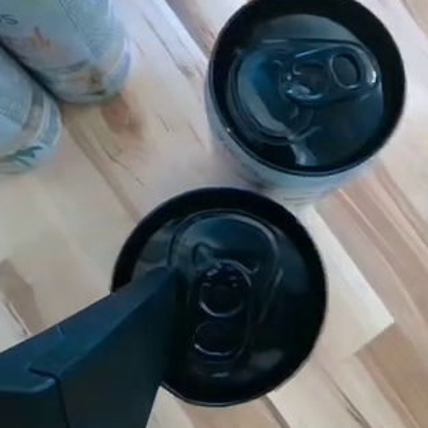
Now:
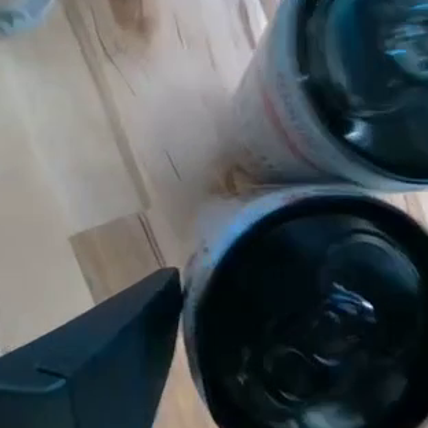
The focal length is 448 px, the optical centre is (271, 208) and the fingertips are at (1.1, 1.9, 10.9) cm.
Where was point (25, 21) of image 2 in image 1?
[43, 151]
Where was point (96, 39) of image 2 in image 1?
[100, 147]
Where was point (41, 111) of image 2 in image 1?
[71, 216]
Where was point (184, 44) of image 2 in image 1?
[169, 130]
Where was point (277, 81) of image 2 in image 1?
[217, 137]
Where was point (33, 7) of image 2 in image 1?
[47, 139]
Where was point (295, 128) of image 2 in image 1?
[243, 161]
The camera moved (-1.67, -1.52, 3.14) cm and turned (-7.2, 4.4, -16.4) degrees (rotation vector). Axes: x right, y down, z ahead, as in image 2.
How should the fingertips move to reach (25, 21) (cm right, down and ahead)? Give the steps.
Same point in image 1: (43, 151)
Lens distortion: small
Corrected for the turn = (43, 151) rotated by (7.2, -4.4, 16.4) degrees = (26, 17)
Shift in y = 17 - 21 = -4 px, too small to triangulate
Estimated depth ≈ 20.2 cm
Right of the camera ≈ -11.3 cm
Down from the camera ≈ -8.5 cm
Offset = (right, down, depth) - fingertips = (-11.3, -8.5, 20.2) - (1.1, 1.9, 10.9) = (-12.4, -10.4, 9.3) cm
If I closed now, would that point be between the fingertips? no
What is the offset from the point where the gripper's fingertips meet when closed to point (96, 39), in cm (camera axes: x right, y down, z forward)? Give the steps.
Same point in image 1: (100, 147)
Lens distortion: small
Corrected for the turn = (100, 147) rotated by (7.2, -4.4, 16.4) degrees = (88, 32)
Shift in x = 88 - 96 = -8 px, too small to triangulate
Estimated depth ≈ 21.9 cm
Right of the camera = (x - centre x) × depth / focal length = (96 - 271) × 21.9 / 448 = -8.6 cm
Down from the camera = (y - centre y) × depth / focal length = (39 - 208) × 21.9 / 448 = -8.3 cm
Offset = (right, down, depth) - fingertips = (-8.6, -8.3, 21.9) - (1.1, 1.9, 10.9) = (-9.7, -10.2, 11.0) cm
If I closed now, would that point be between the fingertips? no
